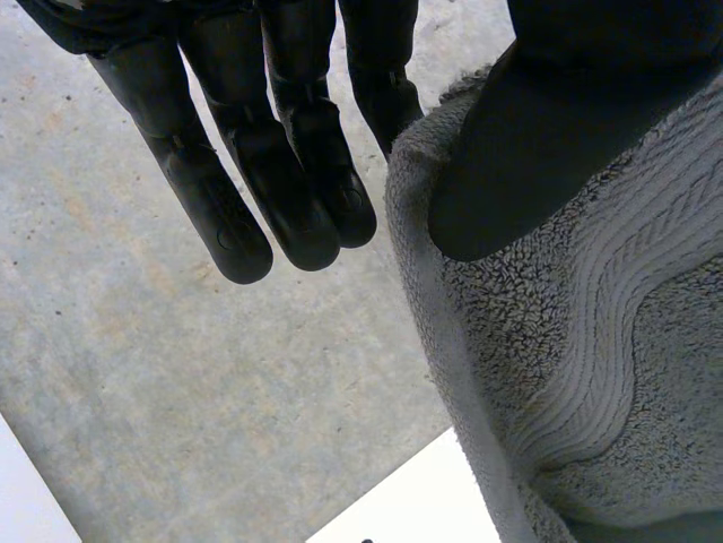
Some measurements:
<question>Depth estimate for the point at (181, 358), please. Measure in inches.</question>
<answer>Around 25.3 inches.</answer>
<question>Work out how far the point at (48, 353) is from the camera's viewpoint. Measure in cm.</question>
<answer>Maybe 61.8 centimetres.</answer>
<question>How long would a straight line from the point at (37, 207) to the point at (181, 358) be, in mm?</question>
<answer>Looks like 303 millimetres.</answer>
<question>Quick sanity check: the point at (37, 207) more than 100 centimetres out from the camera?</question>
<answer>nope</answer>
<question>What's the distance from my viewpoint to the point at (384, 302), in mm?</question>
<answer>I'd estimate 700 millimetres.</answer>
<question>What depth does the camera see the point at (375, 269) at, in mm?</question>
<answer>The depth is 704 millimetres.</answer>
